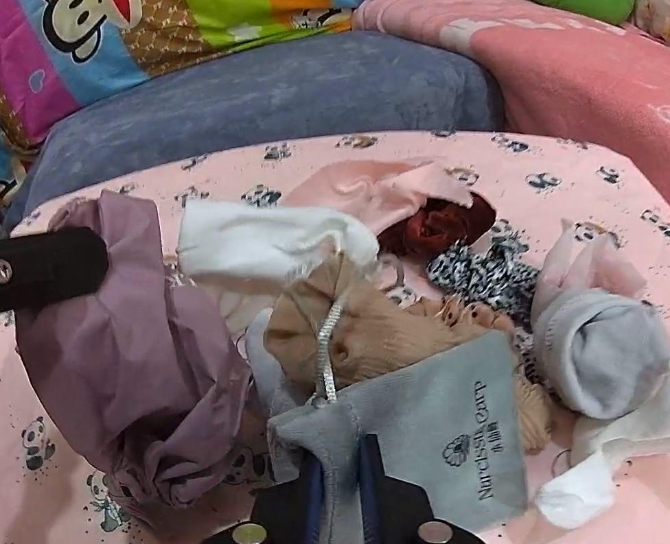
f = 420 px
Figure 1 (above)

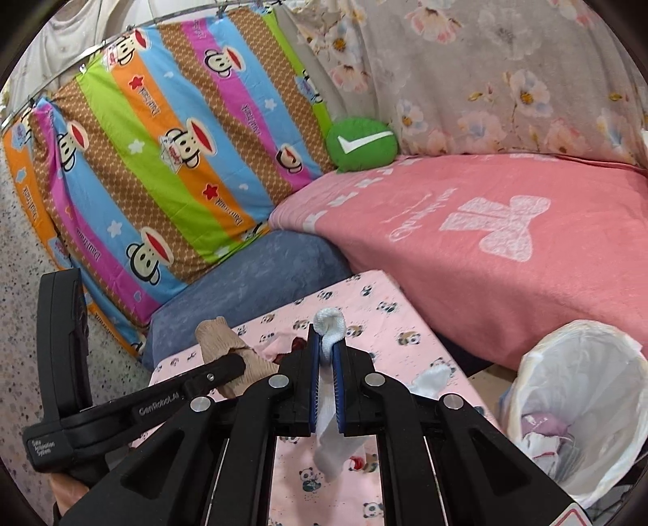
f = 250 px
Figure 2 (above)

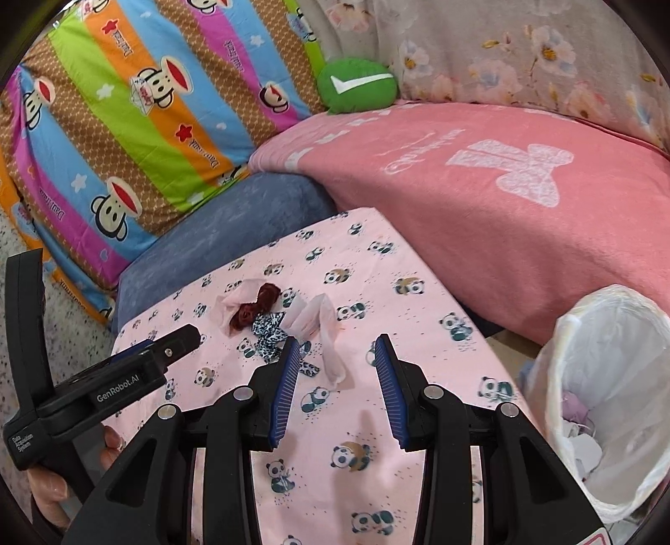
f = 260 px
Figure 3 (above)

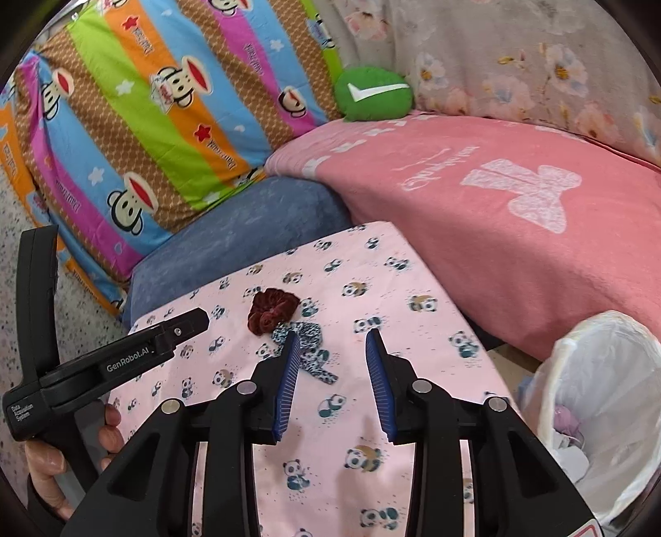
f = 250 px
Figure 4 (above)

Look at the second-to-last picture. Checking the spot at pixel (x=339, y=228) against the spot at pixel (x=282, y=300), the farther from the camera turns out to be the spot at pixel (x=339, y=228).
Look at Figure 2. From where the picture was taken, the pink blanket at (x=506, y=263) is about 33 centimetres away.
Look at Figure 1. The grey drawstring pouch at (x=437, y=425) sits 13 centimetres from the camera.
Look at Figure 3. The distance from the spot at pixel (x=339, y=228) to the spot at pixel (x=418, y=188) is 15 centimetres.
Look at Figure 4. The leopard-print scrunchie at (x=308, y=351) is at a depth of 31 centimetres.
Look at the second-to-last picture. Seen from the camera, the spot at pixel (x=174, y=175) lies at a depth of 71 centimetres.
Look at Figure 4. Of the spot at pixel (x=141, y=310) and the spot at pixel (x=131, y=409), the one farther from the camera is the spot at pixel (x=141, y=310).
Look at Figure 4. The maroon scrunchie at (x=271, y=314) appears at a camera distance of 33 centimetres.
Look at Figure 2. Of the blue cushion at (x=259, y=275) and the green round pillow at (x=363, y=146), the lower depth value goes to the blue cushion.
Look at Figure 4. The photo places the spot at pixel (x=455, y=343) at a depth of 25 centimetres.
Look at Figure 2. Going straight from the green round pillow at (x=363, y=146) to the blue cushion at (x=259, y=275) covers 78 centimetres.
